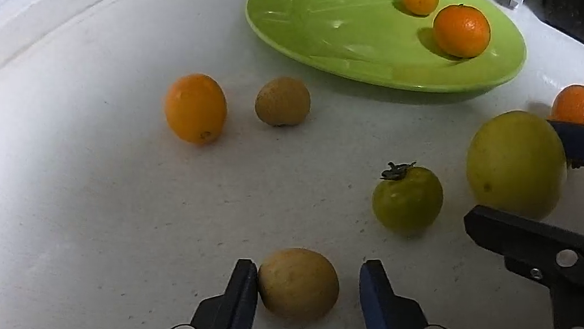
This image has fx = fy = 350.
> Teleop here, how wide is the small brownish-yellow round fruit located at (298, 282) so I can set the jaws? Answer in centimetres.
2.6
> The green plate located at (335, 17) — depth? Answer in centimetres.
25.1
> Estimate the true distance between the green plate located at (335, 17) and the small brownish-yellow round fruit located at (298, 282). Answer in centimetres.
21.7
